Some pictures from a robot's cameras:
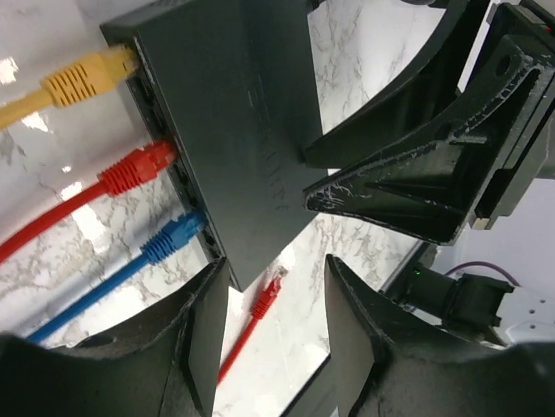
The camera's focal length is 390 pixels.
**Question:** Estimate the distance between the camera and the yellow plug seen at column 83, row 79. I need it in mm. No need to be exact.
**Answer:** 140

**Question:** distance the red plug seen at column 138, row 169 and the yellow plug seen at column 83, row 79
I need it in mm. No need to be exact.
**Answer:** 42

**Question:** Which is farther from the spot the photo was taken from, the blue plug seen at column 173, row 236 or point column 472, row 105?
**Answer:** blue plug seen at column 173, row 236

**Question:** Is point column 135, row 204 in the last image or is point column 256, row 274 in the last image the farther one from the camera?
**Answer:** point column 256, row 274 in the last image

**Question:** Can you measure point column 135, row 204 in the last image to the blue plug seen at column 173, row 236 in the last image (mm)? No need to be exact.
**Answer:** 24

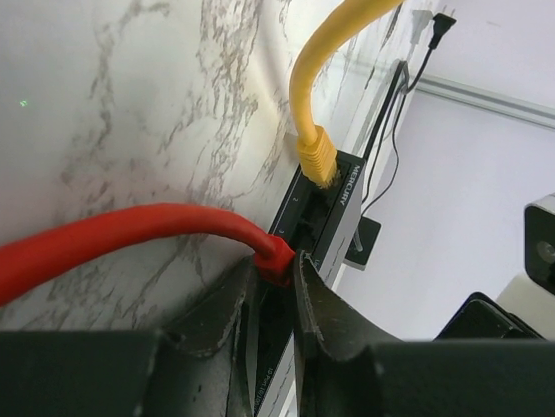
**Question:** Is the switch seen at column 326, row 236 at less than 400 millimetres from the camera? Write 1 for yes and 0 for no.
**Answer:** 1

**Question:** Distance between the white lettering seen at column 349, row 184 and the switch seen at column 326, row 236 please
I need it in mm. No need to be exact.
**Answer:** 24

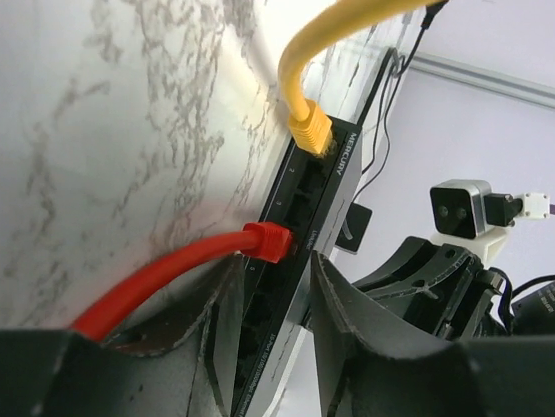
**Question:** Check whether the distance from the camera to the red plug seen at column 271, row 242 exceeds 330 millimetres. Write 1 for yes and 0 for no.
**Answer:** 0

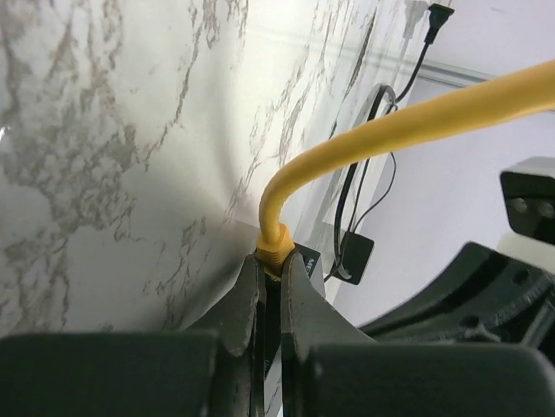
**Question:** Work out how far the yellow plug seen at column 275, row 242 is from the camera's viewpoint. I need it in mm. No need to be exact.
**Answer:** 127

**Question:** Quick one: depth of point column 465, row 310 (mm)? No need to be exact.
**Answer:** 190

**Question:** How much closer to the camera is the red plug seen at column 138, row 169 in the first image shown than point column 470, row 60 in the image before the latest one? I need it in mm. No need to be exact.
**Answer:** 558

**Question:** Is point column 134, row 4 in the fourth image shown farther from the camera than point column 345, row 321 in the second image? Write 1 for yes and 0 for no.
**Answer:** 0

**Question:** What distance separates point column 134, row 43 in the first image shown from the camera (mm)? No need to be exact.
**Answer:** 144

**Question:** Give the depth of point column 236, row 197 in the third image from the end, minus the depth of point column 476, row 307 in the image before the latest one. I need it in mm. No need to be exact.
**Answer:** -143

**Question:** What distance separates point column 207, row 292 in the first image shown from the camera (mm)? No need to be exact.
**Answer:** 105

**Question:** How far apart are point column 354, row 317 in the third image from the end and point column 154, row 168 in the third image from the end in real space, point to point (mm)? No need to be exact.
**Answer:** 54

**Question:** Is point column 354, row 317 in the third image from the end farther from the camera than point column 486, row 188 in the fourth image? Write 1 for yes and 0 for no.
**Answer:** 0

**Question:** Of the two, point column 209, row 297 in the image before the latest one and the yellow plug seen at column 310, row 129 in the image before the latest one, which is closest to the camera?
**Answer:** point column 209, row 297 in the image before the latest one

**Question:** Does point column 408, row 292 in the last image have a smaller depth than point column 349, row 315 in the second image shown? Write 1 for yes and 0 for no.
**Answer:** 0

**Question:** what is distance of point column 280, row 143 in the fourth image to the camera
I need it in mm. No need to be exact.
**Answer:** 146

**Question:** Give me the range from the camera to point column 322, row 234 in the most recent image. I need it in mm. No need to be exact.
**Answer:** 312

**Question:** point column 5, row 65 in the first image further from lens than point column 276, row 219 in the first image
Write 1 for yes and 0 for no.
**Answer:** 0

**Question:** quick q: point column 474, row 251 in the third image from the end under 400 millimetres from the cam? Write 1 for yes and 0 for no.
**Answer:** 0

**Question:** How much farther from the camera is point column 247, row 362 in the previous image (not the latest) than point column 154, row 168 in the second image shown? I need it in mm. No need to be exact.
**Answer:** 83

